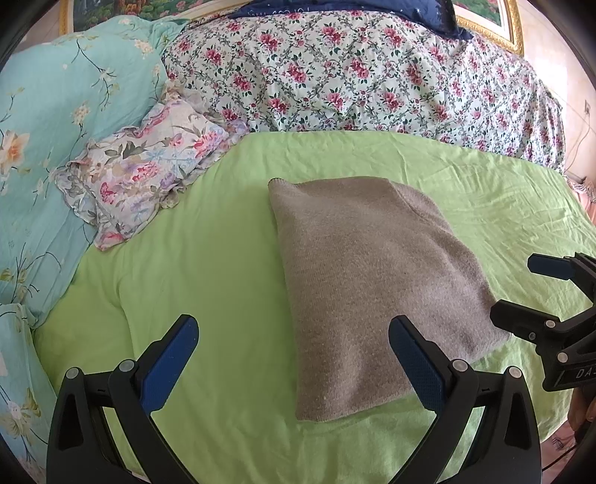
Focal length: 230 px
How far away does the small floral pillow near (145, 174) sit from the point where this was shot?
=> ~36.9 centimetres.
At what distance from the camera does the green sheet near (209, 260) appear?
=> ~31.2 centimetres.
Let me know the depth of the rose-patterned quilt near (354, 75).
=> ~40.6 centimetres.
